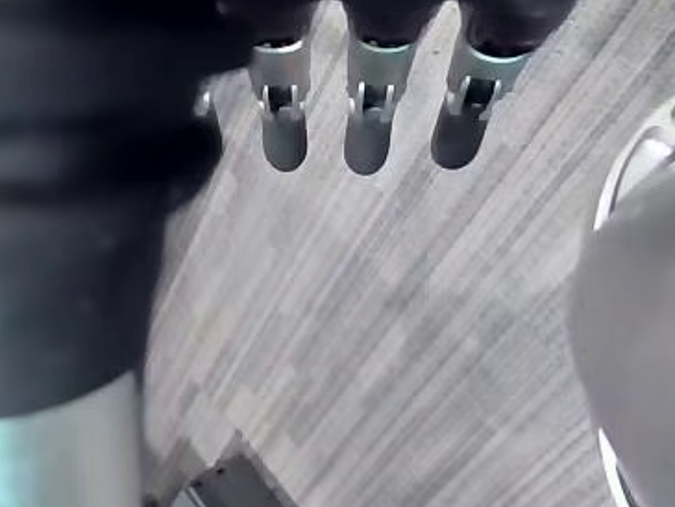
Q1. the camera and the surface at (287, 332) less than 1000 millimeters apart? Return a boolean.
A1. true

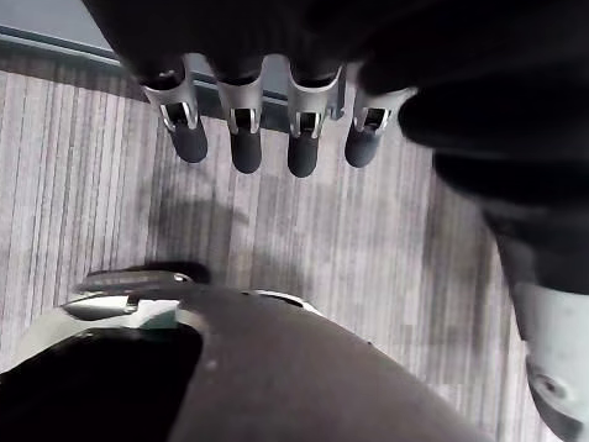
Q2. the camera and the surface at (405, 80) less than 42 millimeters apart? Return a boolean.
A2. false

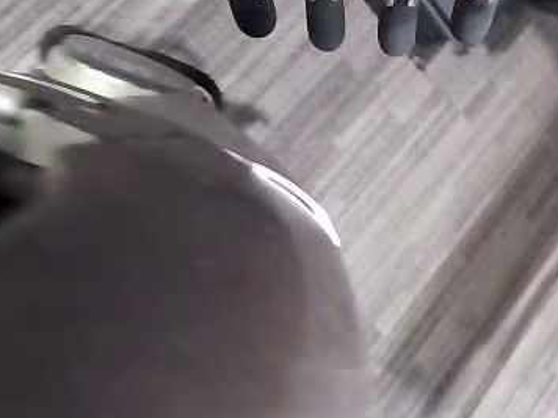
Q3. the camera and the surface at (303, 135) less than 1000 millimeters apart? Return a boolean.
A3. true

